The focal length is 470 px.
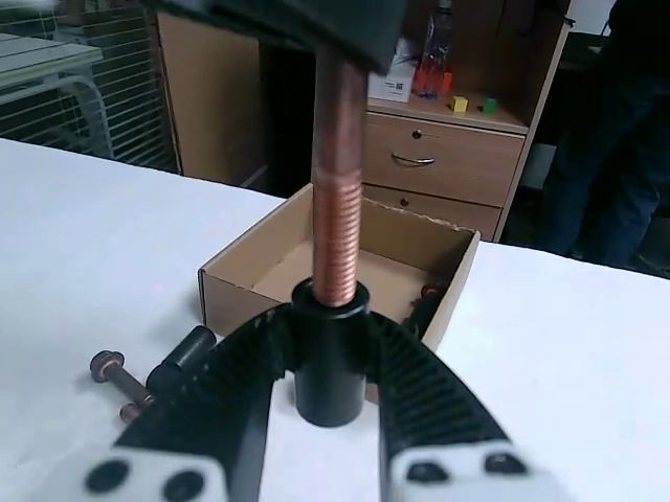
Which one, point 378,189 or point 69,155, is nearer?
point 69,155

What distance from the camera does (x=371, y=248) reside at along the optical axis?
423 millimetres

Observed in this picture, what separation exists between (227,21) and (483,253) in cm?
39.6

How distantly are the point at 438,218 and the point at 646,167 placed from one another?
52.0cm

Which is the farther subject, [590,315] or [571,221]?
[571,221]

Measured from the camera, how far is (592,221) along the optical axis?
139.4 cm

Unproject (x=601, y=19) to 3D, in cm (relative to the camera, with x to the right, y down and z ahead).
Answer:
(79.9, -72.4, 147.0)

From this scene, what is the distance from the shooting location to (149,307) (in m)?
0.343

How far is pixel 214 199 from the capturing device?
490 millimetres

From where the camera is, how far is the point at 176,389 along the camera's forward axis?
0.097 m

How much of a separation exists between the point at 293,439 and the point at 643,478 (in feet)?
0.641

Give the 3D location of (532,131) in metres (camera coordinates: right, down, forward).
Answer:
(0.420, -0.269, 1.059)

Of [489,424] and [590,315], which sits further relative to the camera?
[590,315]

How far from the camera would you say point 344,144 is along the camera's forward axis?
93 mm

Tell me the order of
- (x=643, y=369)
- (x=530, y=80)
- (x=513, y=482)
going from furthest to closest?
(x=530, y=80)
(x=643, y=369)
(x=513, y=482)

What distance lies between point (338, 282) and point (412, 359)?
0.025m

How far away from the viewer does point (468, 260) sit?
1.130ft

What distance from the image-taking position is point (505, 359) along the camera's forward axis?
33.1 cm

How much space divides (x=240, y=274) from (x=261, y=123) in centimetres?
130.3

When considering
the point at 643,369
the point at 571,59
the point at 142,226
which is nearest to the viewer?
the point at 643,369

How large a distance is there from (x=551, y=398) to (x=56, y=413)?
29.6 centimetres

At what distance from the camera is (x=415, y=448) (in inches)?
3.20

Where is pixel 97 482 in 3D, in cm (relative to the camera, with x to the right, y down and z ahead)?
(-3.7, 3.4, 7.0)
